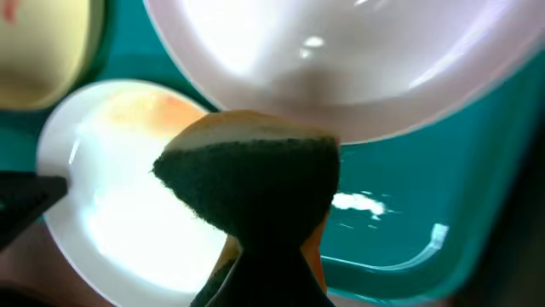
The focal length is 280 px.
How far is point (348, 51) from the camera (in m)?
0.14
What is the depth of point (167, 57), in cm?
17.1
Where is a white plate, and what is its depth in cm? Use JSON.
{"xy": [362, 67], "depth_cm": 14.2}
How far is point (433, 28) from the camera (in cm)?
12.7
